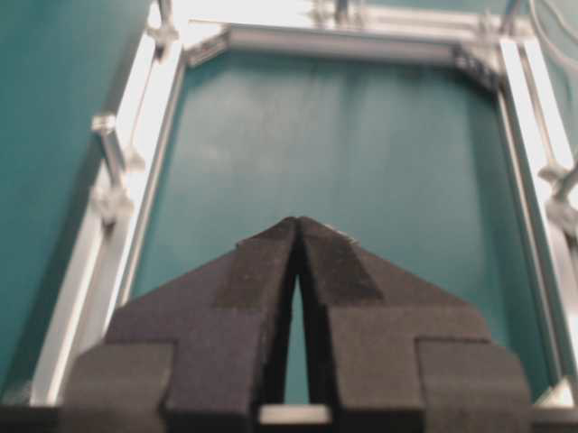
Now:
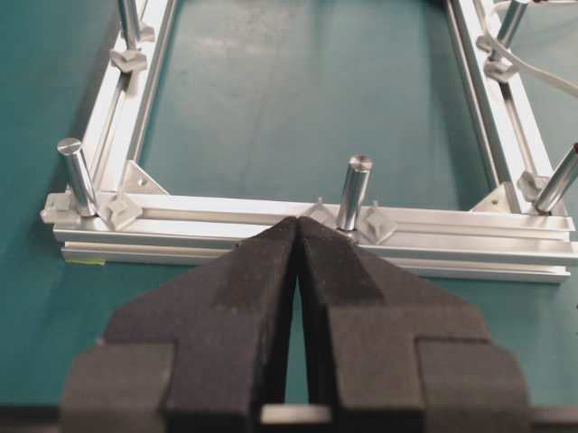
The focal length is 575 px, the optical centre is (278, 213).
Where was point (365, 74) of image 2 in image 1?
[398, 201]
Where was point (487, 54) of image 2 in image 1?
[550, 189]
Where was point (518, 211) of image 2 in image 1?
out of view
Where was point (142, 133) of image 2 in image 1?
[126, 297]
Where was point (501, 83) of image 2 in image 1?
[568, 235]
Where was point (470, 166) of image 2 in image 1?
[525, 341]
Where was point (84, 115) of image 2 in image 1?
[60, 262]
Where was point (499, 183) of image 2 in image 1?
[564, 377]
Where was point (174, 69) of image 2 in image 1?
[171, 195]
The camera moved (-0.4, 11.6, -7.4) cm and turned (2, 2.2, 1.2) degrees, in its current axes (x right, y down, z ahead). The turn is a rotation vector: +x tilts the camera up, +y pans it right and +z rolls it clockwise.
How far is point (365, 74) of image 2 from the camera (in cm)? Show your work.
In image 1: (398, 201)
Lens distortion: small
With the camera's turn undone = (398, 201) rotated by (-2, -2.2, -1.2) degrees = (375, 219)
Disparity in y = 219 − 74 = 145 px
Pixels from centre = 219 − 213 = 6 px
Depth = (focal length × move down − pixels from centre × move ahead) / disparity = (575 × 11.6 − 6 × (-7.4)) / 145 = (6670 − (-44.4)) / 145 = 6714.4 / 145 = 46.3 cm
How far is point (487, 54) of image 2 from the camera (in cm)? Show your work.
In image 1: (550, 189)
Lens distortion: small
With the camera's turn undone = (550, 189) rotated by (-2, -2.2, -1.2) degrees = (523, 204)
Disparity in y = 204 − 54 = 150 px
Pixels from centre = 204 − 213 = -9 px
Depth = (focal length × move down − pixels from centre × move ahead) / disparity = (575 × 11.6 − (-9) × (-7.4)) / 150 = (6670 − 66.6) / 150 = 6603.4 / 150 = 44.0 cm
